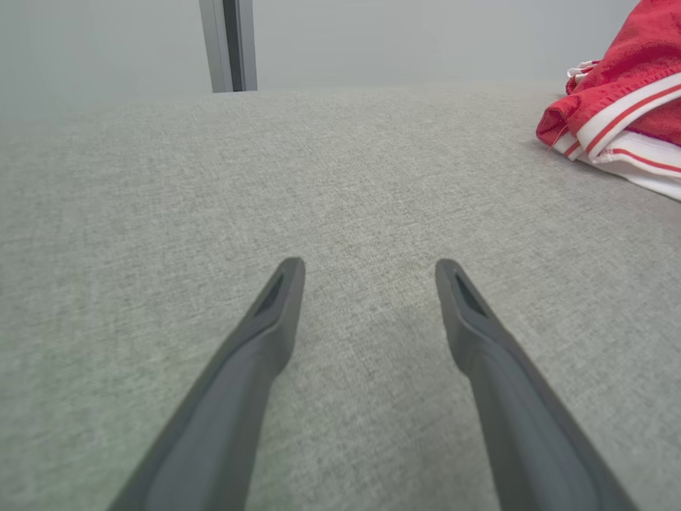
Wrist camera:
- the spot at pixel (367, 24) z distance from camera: 56.8 centimeters
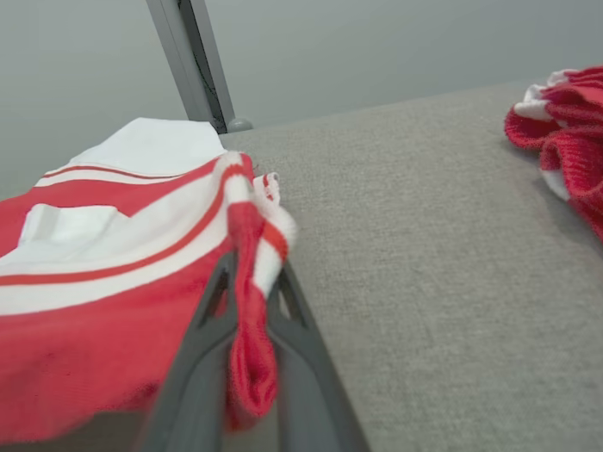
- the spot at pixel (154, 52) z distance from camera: 57.0 centimeters
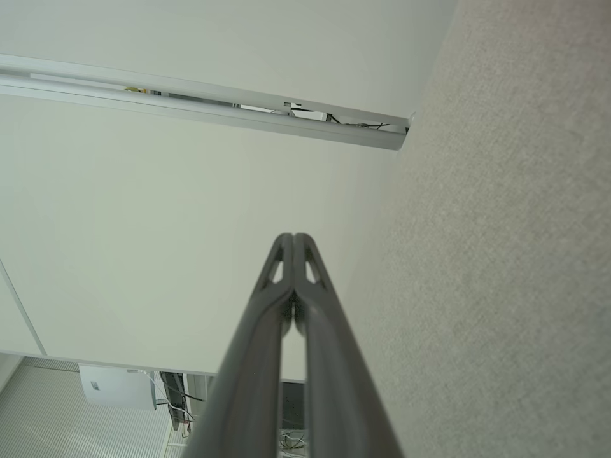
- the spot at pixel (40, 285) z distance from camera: 96.5 centimeters
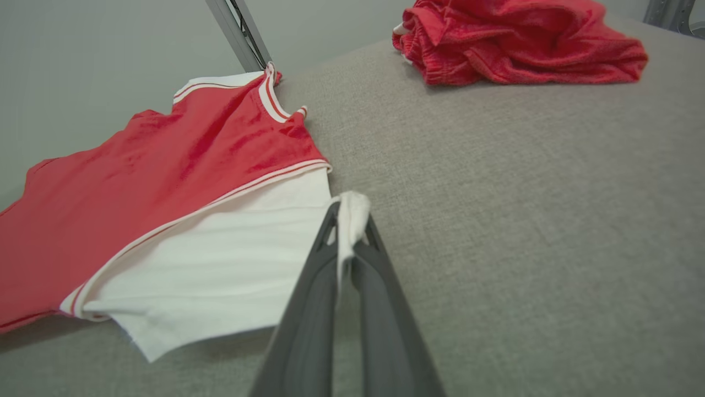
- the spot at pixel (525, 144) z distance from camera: 15.6 centimeters
